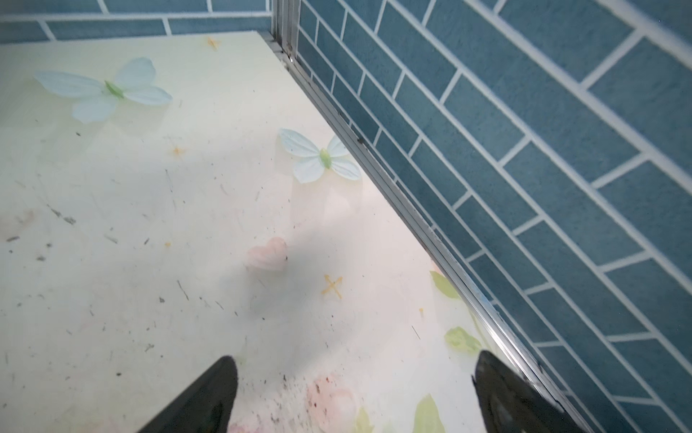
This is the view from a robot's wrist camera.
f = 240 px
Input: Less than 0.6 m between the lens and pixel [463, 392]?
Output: Yep.
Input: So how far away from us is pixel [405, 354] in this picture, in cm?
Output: 23.3 cm.
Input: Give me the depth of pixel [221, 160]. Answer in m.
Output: 0.272 m.
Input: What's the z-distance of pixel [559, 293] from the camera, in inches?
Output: 10.6 in.
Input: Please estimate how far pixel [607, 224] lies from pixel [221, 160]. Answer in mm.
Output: 383 mm.
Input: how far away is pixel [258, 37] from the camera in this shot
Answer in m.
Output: 0.402 m.
